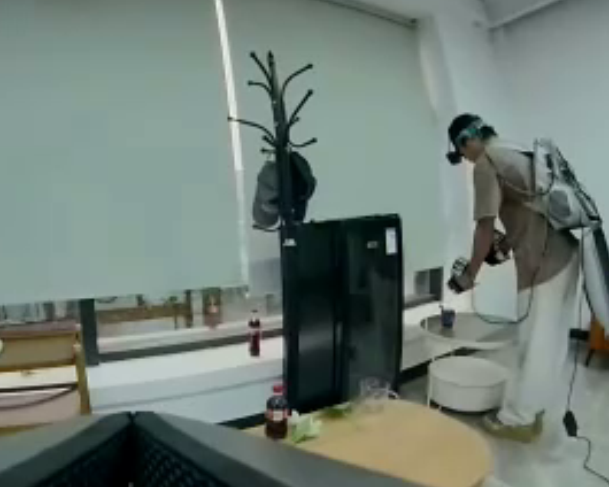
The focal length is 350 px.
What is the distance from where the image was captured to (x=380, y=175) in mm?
2384

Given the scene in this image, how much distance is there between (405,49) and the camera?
262.0 centimetres

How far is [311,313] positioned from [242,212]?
0.664m

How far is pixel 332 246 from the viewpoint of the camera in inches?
57.12

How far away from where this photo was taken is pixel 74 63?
4.178 feet

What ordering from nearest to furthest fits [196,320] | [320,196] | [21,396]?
[21,396] < [196,320] < [320,196]

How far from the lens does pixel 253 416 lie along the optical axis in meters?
1.659

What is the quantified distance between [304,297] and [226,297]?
0.616m

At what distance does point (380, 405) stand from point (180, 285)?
3.336 feet

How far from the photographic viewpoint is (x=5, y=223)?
1.107 metres

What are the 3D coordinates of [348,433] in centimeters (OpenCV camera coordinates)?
(15.5, 52.7, 98.8)

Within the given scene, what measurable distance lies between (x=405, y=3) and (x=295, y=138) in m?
1.541

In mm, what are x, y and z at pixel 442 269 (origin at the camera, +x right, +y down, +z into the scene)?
(1045, 192, 2826)

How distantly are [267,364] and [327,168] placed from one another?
1141 mm

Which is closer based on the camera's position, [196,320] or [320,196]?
[196,320]

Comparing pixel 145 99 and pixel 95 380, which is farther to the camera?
pixel 145 99

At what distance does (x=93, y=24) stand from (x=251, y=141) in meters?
1.027

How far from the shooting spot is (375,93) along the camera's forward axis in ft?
7.836

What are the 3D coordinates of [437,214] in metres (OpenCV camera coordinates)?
(0.982, -0.202, 2.747)

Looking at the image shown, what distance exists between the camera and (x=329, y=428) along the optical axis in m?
1.006

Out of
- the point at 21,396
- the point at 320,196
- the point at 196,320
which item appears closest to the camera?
the point at 21,396

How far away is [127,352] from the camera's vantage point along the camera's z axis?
60.59 inches
